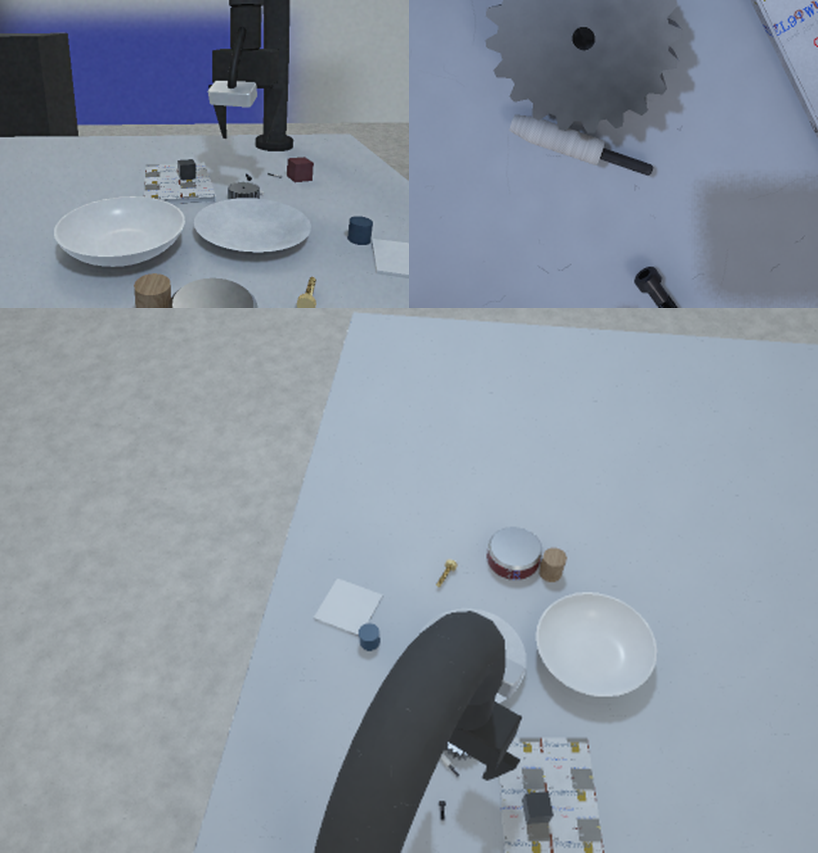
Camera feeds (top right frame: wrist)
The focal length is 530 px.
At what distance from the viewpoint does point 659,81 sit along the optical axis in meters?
0.149

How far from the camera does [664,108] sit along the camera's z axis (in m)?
0.174

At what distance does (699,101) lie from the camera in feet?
0.568

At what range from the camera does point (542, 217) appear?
0.189 meters

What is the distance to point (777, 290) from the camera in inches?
7.70

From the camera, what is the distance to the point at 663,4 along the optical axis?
14.2cm

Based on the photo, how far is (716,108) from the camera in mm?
174
